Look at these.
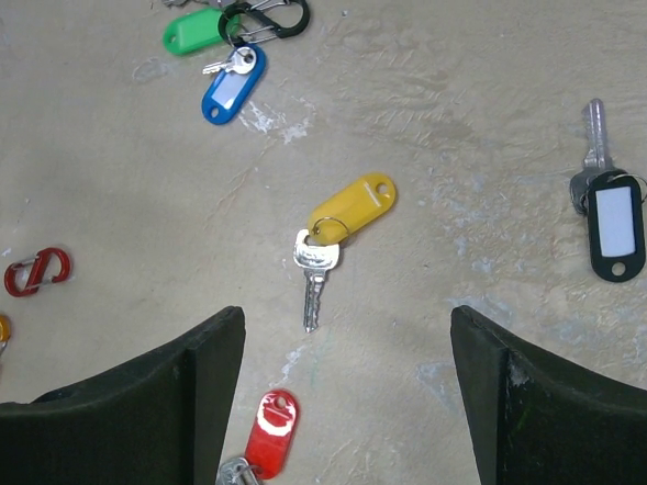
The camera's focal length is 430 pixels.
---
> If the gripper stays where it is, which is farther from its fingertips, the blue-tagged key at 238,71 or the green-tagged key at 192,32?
the green-tagged key
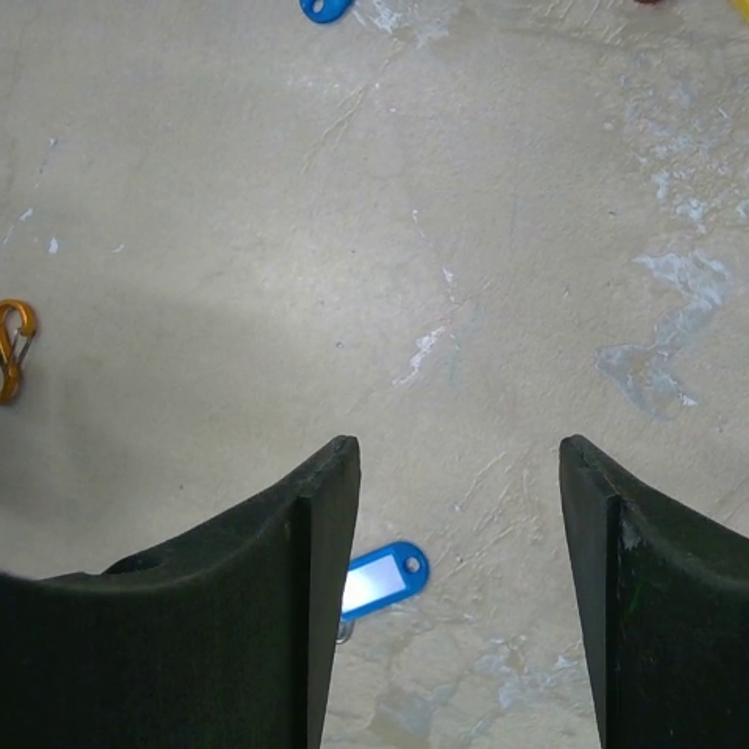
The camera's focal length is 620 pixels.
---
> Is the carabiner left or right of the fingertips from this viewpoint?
left
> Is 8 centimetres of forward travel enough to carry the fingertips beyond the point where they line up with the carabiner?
no
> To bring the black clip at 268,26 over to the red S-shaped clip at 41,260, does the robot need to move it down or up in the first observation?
down
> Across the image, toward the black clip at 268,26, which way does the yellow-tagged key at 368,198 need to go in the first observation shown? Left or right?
left
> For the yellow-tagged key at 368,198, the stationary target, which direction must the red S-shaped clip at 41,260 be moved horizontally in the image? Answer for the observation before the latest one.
right
